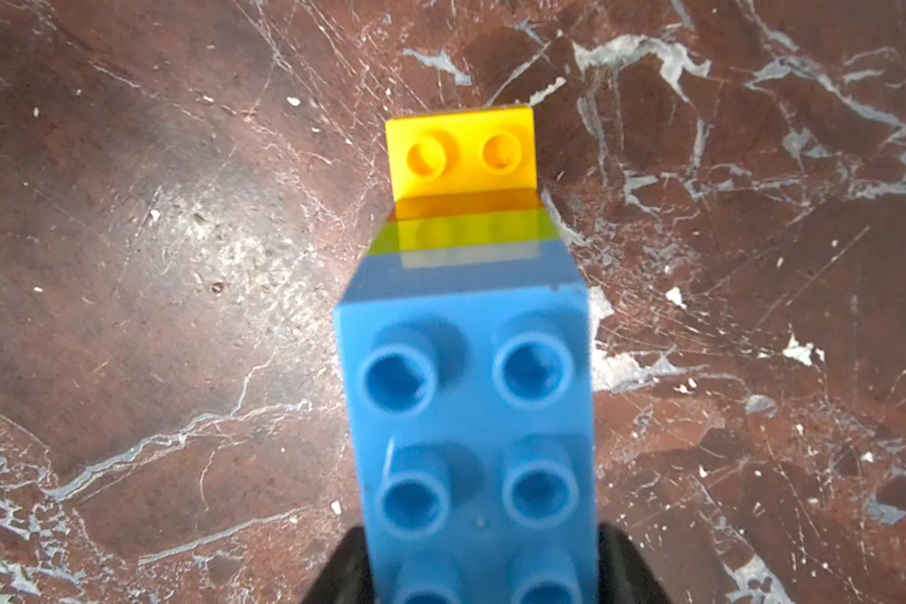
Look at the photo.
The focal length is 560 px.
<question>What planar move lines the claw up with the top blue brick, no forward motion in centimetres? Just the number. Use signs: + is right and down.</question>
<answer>-0.3, -4.5</answer>
